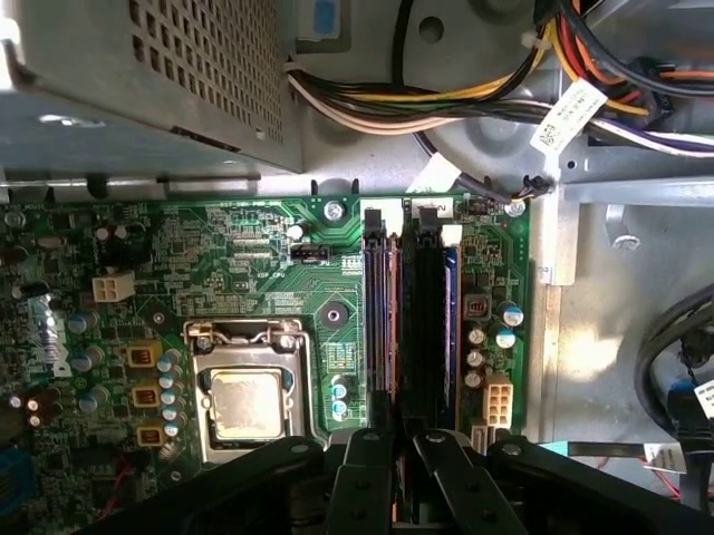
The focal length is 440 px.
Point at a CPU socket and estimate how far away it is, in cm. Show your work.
Position in the image: (251, 362)
Edge pixels: (196, 393), (310, 377)
Size in pixels = sqrt((310 - 196)^2 + (393 - 377)^2) = 115 px
True size ≈ 4.9 cm
Depth = focal length * true size / size in pixels = 440 * 4.9 / 115 = 18.7 cm
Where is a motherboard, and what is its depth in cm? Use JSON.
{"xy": [180, 334], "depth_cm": 18.8}
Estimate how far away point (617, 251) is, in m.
0.195
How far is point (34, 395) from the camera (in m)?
0.189
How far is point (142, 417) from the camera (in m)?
0.195
